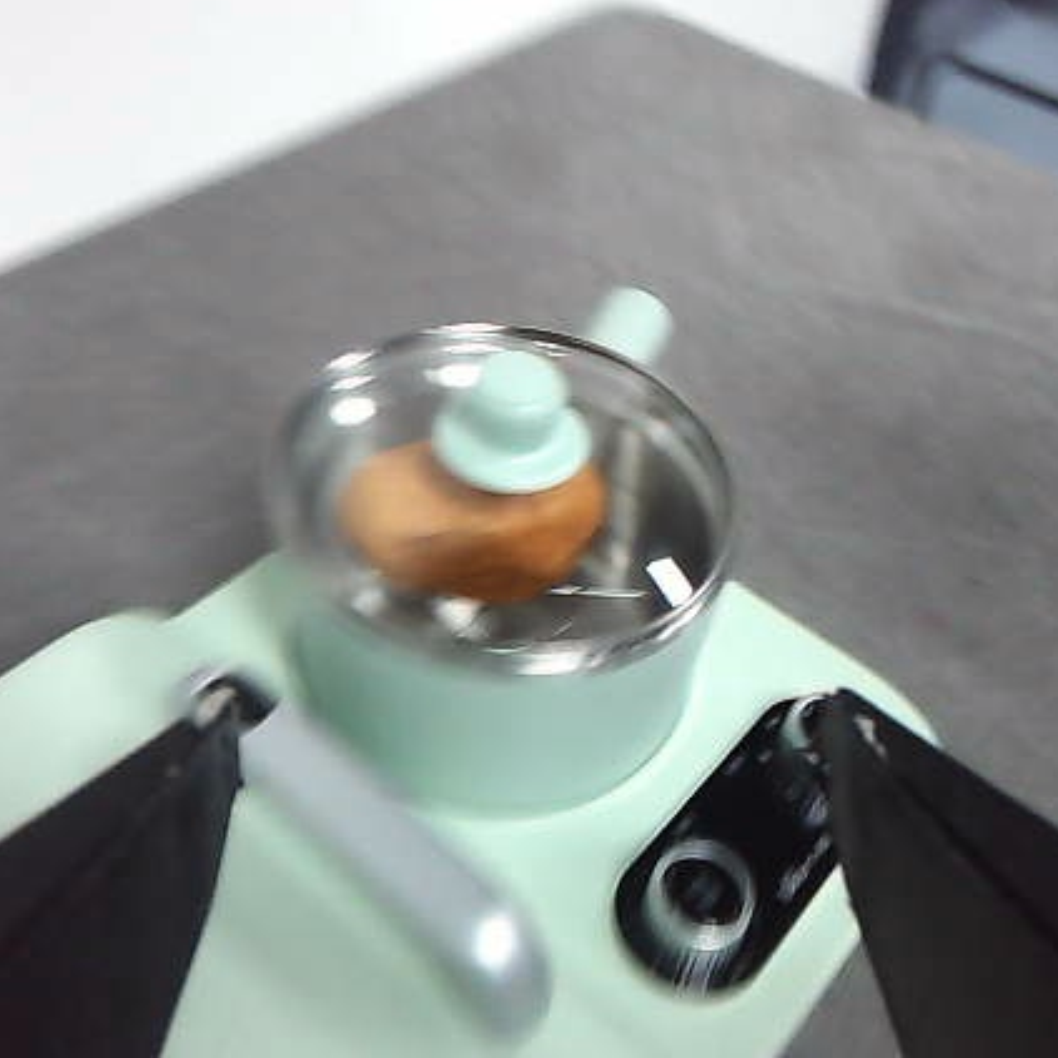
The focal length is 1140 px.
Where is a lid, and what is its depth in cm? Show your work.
Position in the image: (525, 412)
Opposite edges: (283, 545), (721, 456)
Span in the image = sqrt((721 - 283)^2 + (545 - 456)^2) = 447 px
True span ≈ 15.2 cm
Distance from the camera = focal length * true span / span in the image = 1140 * 15.2 / 447 = 38.8 cm
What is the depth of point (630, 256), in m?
0.743
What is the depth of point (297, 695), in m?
0.406
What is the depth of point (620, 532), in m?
0.409
